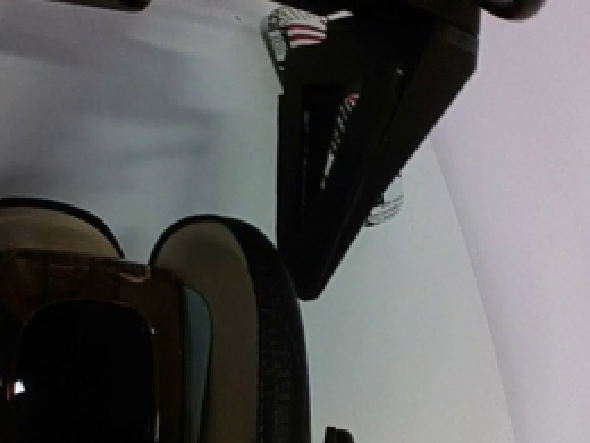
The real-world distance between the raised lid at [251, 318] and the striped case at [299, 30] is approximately 24.4cm.
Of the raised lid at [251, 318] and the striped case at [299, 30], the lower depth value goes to the raised lid.
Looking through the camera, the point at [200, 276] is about 9.9cm away.
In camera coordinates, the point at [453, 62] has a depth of 10.0cm.
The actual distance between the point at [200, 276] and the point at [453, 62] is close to 7.5cm.
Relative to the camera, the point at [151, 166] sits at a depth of 18.2cm.
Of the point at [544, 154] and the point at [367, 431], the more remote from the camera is the point at [544, 154].
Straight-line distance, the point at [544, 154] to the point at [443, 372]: 32.4cm.
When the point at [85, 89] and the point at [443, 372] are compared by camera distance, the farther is the point at [443, 372].
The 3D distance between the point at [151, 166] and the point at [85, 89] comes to 4.2cm.
